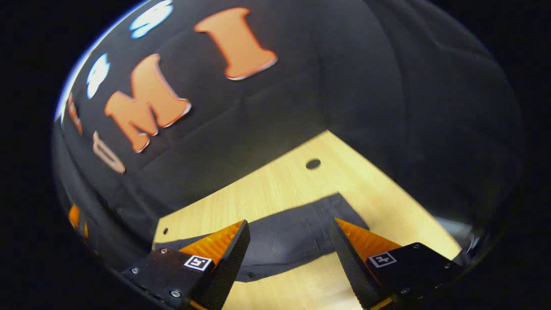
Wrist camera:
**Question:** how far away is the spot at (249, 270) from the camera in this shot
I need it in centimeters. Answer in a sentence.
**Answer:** From where the picture was taken, the spot at (249, 270) is about 28.8 centimeters away.

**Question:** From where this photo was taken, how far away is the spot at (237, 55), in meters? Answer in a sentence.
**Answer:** Along the camera's viewing axis, the spot at (237, 55) is 0.349 meters out.

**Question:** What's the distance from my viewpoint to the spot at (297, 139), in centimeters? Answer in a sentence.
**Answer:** In this image, the depth of the spot at (297, 139) is roughly 55.9 centimeters.

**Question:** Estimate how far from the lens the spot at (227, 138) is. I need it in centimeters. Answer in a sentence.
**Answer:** In this image, the depth of the spot at (227, 138) is roughly 49.9 centimeters.

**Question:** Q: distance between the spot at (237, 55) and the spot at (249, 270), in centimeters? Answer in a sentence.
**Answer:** Measured point to point, the spot at (237, 55) and the spot at (249, 270) are 63.0 centimeters apart.

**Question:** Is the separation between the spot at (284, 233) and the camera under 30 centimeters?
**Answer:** nope

